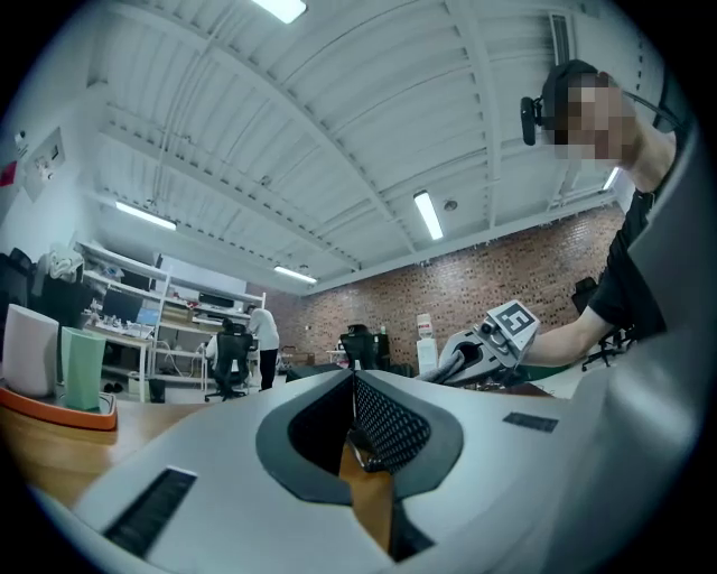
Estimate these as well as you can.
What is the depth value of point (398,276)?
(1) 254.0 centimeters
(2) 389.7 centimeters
(2)

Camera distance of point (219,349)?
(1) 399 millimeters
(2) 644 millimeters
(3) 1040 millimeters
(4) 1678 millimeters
(4)

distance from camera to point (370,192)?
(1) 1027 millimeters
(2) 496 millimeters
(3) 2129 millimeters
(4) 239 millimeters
(3)

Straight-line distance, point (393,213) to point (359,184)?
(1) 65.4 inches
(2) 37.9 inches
(2)

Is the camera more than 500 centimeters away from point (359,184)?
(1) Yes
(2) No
(2)

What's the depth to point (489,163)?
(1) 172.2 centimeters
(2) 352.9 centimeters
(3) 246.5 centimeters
(1)

